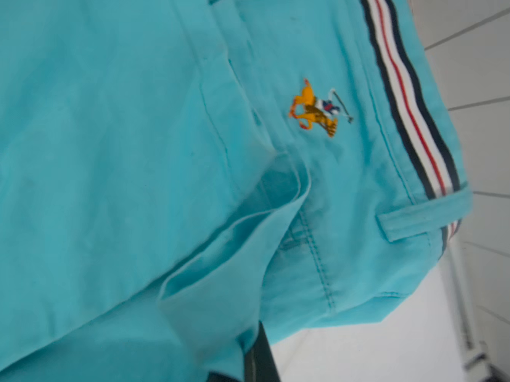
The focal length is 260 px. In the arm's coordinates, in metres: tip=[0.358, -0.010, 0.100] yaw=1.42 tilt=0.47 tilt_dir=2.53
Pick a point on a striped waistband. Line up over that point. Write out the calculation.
Striped waistband: pixel (402, 92)
Where the gripper would land: (229, 288)
Gap right in the picture ≈ 0.091 m
Gap up in the picture ≈ 0.097 m
Picture right, in the arm's axes = (cos(yaw), sin(yaw)) = (cos(1.42), sin(1.42)) = (0.150, 0.989)
Picture up, in the arm's axes = (-sin(yaw), cos(yaw)) = (-0.989, 0.150)
Move = gap right × picture right + gap up × picture up = 0.091 × (0.150, 0.989) + 0.097 × (-0.989, 0.150) = (-0.082, 0.105) m
Target = tip + move = (0.358, -0.010) + (-0.082, 0.105) = (0.276, 0.095) m
Distance to move = √((-0.082)² + 0.105²) = 0.133 m
Already lined up (within 0.02 m)? 0.133 ≥ 0.02, so no
